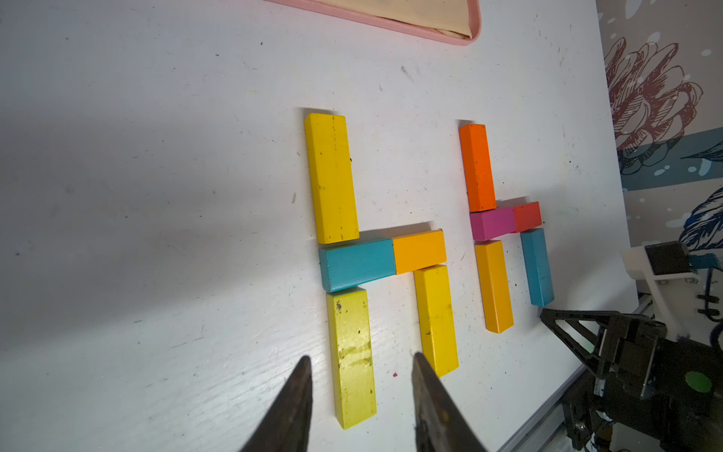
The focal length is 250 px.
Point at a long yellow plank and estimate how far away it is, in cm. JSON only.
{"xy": [430, 278], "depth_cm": 22.9}
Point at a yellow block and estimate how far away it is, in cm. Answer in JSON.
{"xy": [352, 368], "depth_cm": 18.7}
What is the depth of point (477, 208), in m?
0.276
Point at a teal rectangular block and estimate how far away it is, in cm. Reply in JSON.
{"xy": [352, 264], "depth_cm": 19.1}
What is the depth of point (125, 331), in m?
0.138
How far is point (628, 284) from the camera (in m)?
0.494
